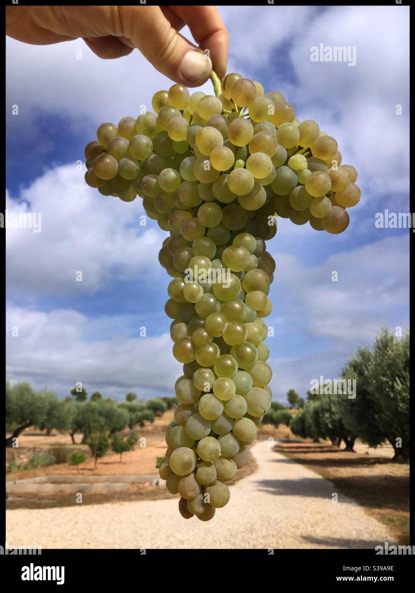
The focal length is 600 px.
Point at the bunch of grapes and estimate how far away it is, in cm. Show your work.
Position in the image: (220, 251)
Opposite edges: (209, 518), (227, 77)
Size in pixels = √((227 - 209)² + (518 - 77)²) = 441 px
True size ≈ 27.0 cm
Distance from the camera = focal length · true size / size in pixels = 600 · 27.0 / 441 = 36.7 cm
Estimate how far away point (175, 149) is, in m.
0.391
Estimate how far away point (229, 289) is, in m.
0.353
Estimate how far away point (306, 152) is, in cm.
38.5
